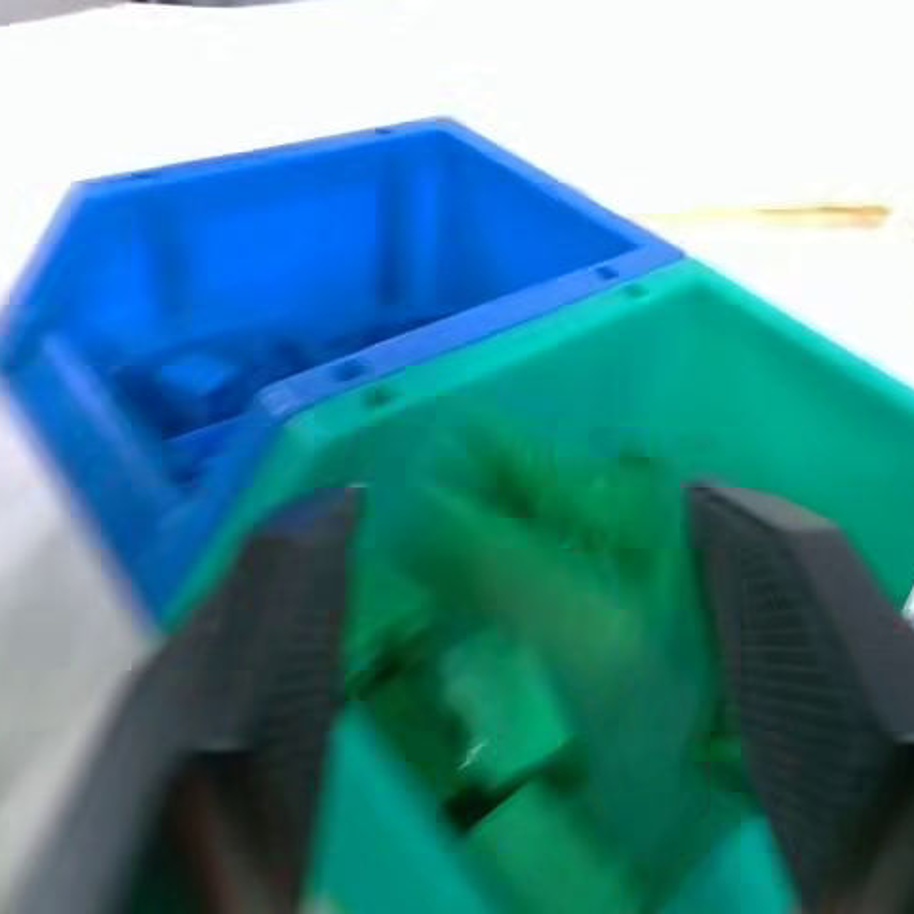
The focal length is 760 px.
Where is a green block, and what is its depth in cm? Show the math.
Position in the image: (494, 684)
Edges: (475, 637), (526, 777)
Size in pixels = sqrt((526 - 475)**2 + (777 - 637)**2) = 149 px
True size ~ 3.1 cm
Depth = focal length * true size / size in pixels = 760 * 3.1 / 149 = 15.8 cm
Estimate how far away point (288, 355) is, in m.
0.270
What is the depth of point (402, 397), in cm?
15.8
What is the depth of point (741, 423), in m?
0.215
